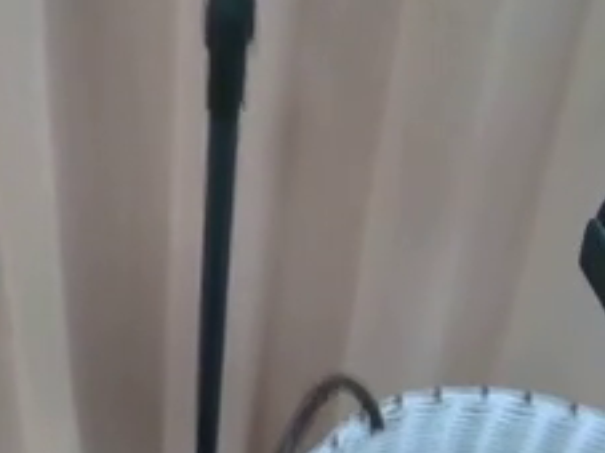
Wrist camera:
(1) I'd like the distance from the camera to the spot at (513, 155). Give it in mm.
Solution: 800 mm.
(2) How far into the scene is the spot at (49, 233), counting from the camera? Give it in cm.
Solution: 82.8 cm.
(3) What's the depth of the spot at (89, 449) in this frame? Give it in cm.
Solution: 100.5 cm.
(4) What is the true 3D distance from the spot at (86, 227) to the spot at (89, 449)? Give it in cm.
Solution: 31.6 cm.
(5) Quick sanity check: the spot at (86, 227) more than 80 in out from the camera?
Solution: No.
